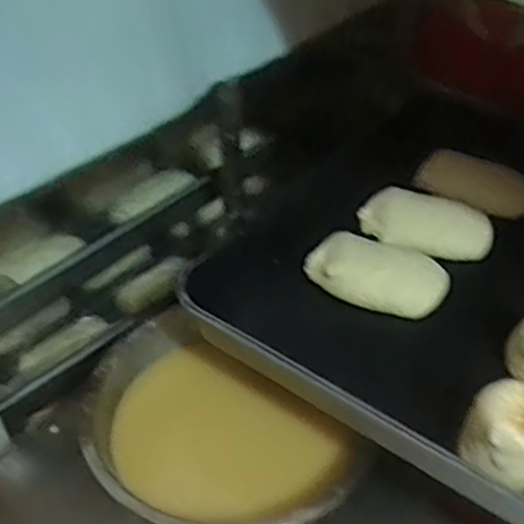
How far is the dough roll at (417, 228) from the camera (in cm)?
59.2
